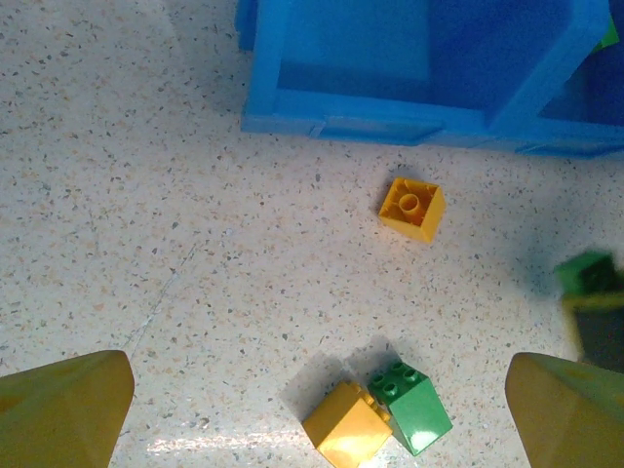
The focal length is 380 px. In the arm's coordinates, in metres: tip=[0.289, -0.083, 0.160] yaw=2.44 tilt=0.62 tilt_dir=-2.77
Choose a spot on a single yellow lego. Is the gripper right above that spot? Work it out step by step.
Single yellow lego: at (411, 207)
Where the gripper would land: (241, 303)
Error right in the picture ≈ 0.112 m
Error up in the picture ≈ 0.063 m
Picture right, in the arm's axes = (cos(yaw), sin(yaw)) = (cos(2.44), sin(2.44)) = (-0.764, 0.645)
Picture up, in the arm's axes = (-sin(yaw), cos(yaw)) = (-0.645, -0.764)
Move = error right × picture right + error up × picture up = 0.112 × (-0.764, 0.645) + 0.063 × (-0.645, -0.764) = (-0.126, 0.024) m
Target = tip + move = (0.289, -0.083) + (-0.126, 0.024) = (0.163, -0.059) m
Distance to move = √((-0.126)² + 0.024²) = 0.128 m
Lined up (within 0.02 m)? 0.128 ≥ 0.02, so no
